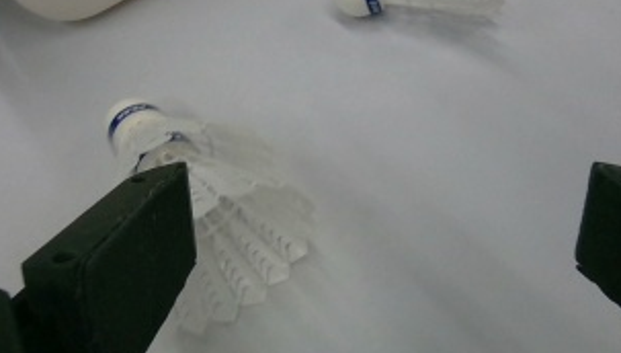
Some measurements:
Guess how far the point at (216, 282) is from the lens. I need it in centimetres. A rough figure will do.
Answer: 18
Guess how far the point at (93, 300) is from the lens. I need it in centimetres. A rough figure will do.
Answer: 7
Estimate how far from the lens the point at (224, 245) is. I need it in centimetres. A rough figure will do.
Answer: 18
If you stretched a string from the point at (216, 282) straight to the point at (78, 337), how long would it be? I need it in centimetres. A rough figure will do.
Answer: 11
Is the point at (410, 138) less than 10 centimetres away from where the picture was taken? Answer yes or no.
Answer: No
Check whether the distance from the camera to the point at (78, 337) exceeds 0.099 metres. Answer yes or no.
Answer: No
